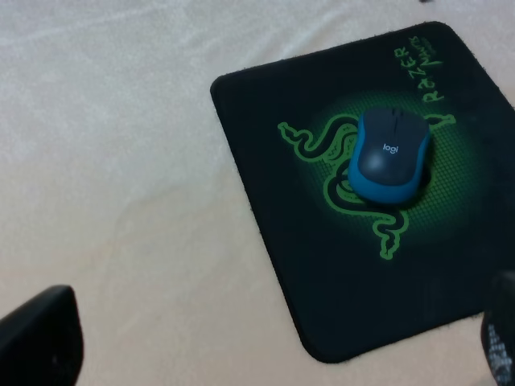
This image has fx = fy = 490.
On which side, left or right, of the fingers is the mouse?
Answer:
right
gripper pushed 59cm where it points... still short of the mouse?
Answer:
No.
